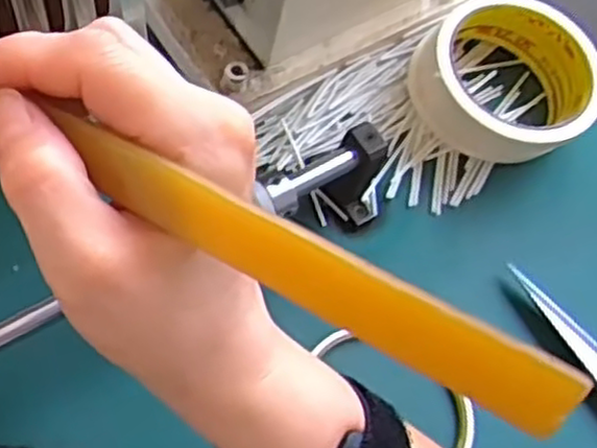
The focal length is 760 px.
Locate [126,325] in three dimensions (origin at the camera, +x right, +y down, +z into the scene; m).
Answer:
(-0.043, 0.025, 0.185)

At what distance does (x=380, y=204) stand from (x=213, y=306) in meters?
0.236

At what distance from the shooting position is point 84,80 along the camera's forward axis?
0.178m

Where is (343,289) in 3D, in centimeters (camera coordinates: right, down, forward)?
(0.9, 1.4, 16.5)

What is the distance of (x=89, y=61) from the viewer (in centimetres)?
17.7

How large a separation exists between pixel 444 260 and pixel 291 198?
0.362 feet

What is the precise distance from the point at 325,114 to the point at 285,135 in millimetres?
27

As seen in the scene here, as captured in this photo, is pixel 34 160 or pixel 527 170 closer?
pixel 34 160

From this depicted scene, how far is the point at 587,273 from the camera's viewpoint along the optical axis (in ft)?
1.502

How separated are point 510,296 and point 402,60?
14.8cm

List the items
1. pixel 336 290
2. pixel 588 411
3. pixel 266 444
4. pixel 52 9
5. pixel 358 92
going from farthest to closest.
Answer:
pixel 358 92
pixel 588 411
pixel 52 9
pixel 266 444
pixel 336 290

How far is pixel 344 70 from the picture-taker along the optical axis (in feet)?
1.465

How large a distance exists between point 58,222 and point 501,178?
1.057 feet

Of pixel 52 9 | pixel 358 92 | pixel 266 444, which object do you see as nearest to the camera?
pixel 266 444

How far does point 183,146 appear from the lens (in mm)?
179

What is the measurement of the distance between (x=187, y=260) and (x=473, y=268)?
268 millimetres

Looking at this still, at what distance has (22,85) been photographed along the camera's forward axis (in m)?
0.183

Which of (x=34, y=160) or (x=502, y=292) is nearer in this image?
(x=34, y=160)

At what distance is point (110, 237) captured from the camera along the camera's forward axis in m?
0.178

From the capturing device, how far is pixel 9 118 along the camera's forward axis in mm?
181

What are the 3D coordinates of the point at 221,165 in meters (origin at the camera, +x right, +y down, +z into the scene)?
(-0.019, -0.014, 0.181)

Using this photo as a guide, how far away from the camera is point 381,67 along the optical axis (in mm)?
454
